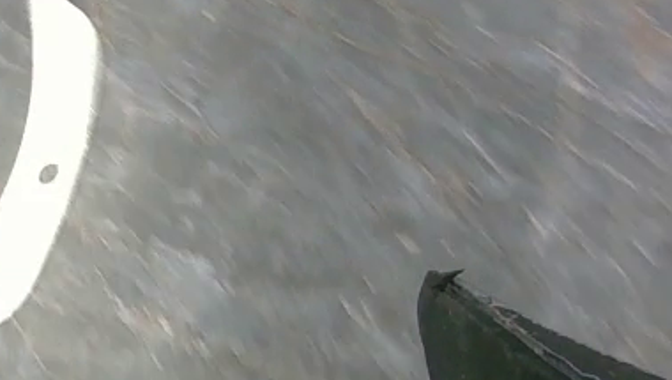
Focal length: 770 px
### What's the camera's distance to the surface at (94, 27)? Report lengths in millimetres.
239

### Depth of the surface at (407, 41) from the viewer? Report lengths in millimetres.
242

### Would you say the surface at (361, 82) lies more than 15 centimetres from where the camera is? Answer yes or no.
Yes

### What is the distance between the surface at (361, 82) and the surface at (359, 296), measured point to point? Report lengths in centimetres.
6.5

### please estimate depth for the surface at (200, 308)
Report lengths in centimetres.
22.9

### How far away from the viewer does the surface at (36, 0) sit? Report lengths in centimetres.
23.9

